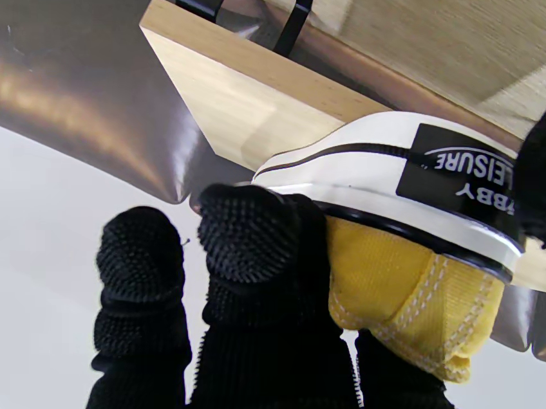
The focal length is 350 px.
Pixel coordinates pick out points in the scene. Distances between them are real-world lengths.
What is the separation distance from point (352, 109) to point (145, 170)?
8.80 inches

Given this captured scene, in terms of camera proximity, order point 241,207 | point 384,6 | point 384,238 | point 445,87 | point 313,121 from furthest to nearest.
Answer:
point 445,87, point 384,6, point 313,121, point 384,238, point 241,207

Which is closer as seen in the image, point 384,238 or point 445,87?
point 384,238

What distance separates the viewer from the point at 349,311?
9.1 cm

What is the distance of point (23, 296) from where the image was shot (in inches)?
11.10

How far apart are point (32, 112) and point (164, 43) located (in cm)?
23.0

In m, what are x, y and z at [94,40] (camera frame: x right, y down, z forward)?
(-0.150, -0.139, 0.303)

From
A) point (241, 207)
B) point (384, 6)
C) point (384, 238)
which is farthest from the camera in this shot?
point (384, 6)

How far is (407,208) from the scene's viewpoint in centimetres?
8.7

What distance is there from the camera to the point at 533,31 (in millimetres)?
234

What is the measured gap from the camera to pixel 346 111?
12.4 cm

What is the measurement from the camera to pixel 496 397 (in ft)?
1.10

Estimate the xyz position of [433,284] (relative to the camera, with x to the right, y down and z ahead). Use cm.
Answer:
(3.9, 2.0, 8.4)

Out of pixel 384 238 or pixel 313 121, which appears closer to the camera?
pixel 384 238

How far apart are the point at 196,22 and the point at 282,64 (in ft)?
0.10

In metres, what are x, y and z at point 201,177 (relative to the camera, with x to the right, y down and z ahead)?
(-0.061, -0.023, 0.311)

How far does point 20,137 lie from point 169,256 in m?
0.28

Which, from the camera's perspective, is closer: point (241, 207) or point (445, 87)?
point (241, 207)

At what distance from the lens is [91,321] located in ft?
0.94

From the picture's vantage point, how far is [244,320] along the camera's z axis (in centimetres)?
7.5

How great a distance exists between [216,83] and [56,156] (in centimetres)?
22.2

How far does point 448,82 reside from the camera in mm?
318

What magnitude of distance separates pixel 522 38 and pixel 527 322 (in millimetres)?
282
